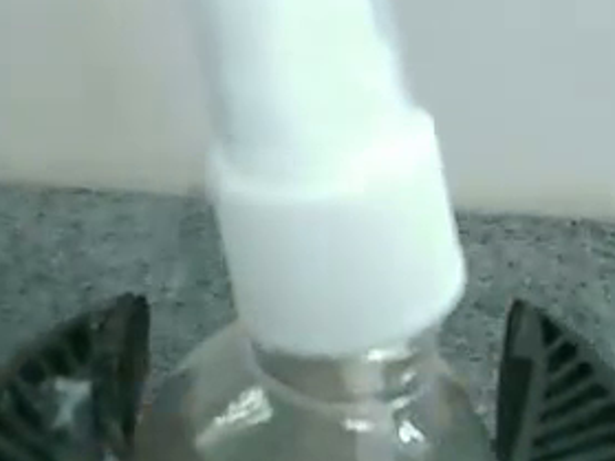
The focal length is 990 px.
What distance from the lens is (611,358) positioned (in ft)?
0.794

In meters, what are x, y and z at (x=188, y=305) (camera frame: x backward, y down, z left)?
(-0.248, 0.019, 0.030)

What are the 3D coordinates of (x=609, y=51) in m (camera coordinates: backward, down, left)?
(-0.254, -0.045, -0.076)

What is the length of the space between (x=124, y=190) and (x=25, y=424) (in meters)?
0.180

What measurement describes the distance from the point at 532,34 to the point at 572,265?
0.061m

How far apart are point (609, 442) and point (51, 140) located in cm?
20.9

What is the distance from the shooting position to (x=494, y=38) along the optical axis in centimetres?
25.2

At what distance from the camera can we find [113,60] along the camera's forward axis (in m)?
0.260

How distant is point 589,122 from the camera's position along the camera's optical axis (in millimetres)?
269

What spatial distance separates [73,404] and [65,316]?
5.59 inches

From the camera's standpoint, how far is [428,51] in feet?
0.838

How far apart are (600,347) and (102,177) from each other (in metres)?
0.141

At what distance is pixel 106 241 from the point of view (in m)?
0.263

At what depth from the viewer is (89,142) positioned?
277 mm

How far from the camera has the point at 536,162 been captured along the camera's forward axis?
0.278 meters

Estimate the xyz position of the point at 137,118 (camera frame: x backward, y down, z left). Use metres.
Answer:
(-0.272, -0.031, 0.047)

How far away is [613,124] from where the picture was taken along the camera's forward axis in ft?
0.882
